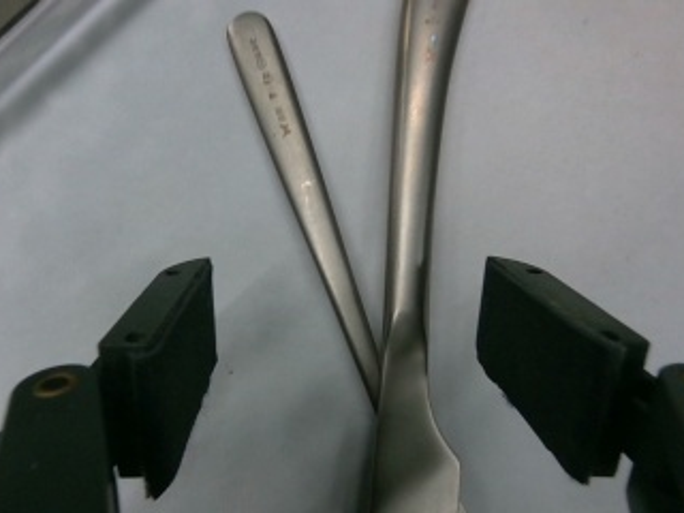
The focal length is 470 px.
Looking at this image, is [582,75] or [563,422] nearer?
[563,422]

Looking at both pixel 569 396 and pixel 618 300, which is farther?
pixel 618 300

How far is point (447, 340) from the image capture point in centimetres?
12.4

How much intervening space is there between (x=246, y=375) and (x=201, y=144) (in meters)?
0.064

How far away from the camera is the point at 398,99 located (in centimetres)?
12.8

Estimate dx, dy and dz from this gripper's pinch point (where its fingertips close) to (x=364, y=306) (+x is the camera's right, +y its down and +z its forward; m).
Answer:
(0.004, 0.006, 0.009)

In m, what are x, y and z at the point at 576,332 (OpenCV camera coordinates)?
(0.035, 0.012, 0.073)

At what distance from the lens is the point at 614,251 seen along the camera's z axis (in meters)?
0.128

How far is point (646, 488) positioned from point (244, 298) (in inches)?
3.58

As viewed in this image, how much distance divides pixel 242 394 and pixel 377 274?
0.157 feet

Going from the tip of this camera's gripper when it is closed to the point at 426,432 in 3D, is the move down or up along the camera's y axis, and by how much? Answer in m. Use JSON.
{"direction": "down", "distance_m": 0.037}

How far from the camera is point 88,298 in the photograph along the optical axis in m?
0.122

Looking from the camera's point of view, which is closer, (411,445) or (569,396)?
(569,396)

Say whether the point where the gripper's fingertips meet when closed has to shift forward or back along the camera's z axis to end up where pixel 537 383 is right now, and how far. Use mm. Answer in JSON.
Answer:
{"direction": "back", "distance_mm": 32}

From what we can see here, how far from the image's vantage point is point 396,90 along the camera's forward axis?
0.422 feet

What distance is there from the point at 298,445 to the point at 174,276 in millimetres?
61

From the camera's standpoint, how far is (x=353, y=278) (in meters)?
0.123

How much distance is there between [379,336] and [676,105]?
0.336ft

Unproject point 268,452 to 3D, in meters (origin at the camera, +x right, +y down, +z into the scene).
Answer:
(-0.019, 0.051, 0.120)

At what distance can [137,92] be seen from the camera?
0.127 meters

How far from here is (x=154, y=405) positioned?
0.208 ft

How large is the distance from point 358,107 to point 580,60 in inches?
2.47

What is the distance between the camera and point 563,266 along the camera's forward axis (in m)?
0.127

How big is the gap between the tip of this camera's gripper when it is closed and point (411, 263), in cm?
2.1

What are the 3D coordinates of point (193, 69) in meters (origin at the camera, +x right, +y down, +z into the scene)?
(-0.042, -0.053, 0.128)
